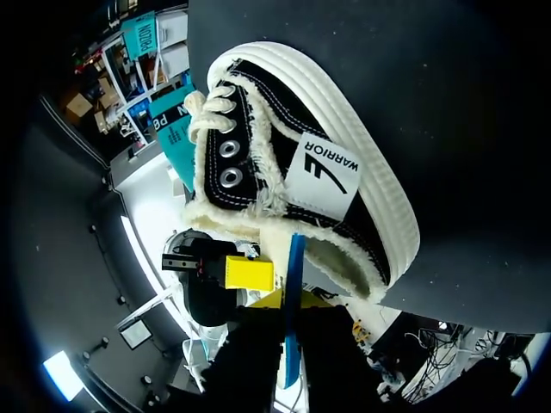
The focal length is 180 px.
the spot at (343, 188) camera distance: 85 millimeters.
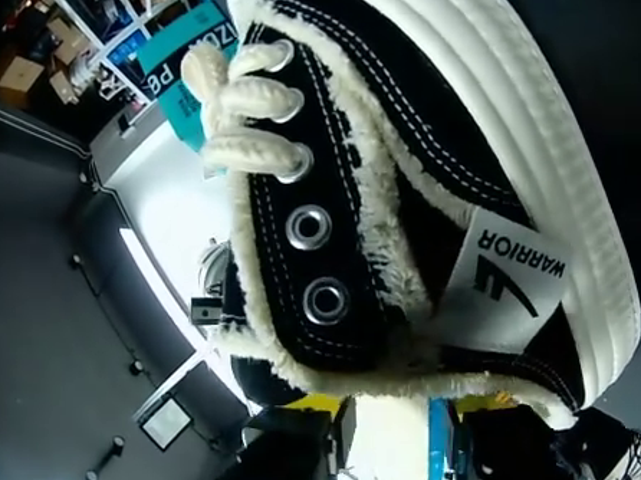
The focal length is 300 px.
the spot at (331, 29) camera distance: 69 millimeters.
